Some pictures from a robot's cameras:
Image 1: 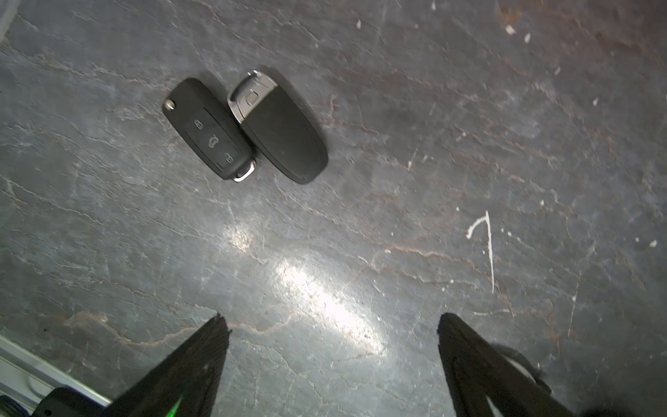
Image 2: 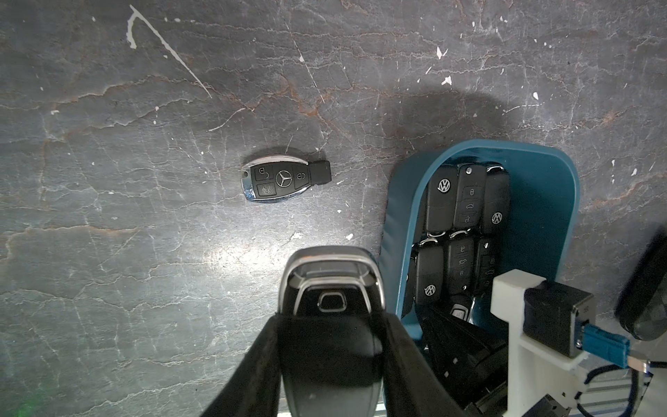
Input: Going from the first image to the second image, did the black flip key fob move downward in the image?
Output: yes
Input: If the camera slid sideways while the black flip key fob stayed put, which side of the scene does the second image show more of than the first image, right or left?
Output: left
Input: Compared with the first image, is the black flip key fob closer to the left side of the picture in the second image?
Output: no
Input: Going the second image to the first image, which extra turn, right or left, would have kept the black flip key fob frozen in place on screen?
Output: left
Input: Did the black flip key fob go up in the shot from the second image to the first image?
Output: yes
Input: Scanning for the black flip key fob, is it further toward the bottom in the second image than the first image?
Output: yes
